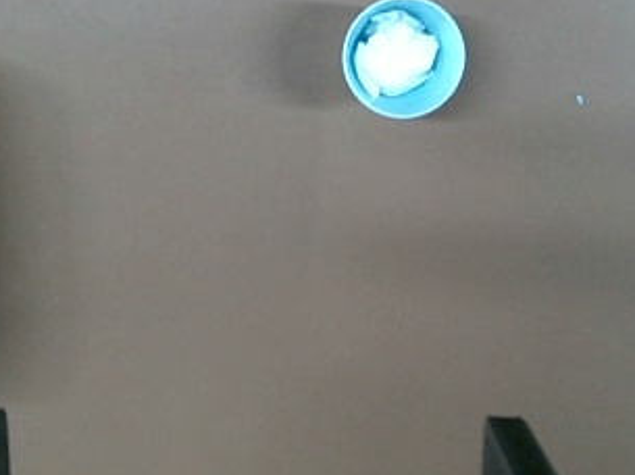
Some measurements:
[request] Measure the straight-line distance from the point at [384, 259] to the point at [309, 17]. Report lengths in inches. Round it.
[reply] ~8 in
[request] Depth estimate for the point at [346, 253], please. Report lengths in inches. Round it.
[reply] ~25 in
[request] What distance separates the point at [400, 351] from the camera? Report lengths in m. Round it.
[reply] ~0.65 m
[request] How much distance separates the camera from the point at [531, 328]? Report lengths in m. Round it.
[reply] ~0.64 m
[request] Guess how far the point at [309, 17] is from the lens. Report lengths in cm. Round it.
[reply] ~58 cm
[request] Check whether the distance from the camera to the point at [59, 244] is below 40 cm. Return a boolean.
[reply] false
